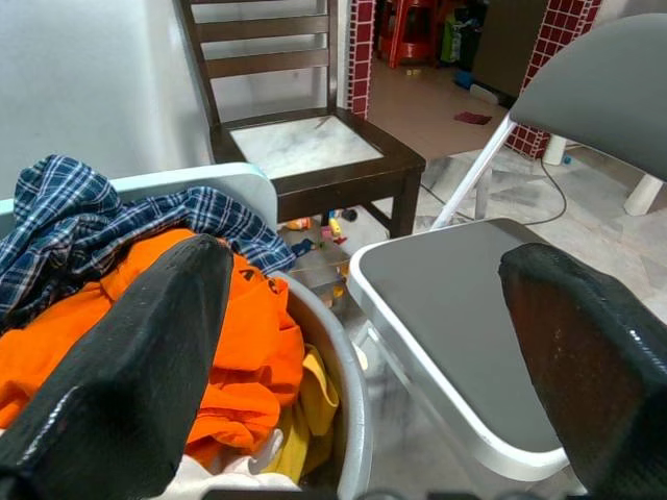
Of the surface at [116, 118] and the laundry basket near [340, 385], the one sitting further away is the surface at [116, 118].
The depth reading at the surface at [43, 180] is 13 inches.
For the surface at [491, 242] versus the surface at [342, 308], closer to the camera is the surface at [491, 242].
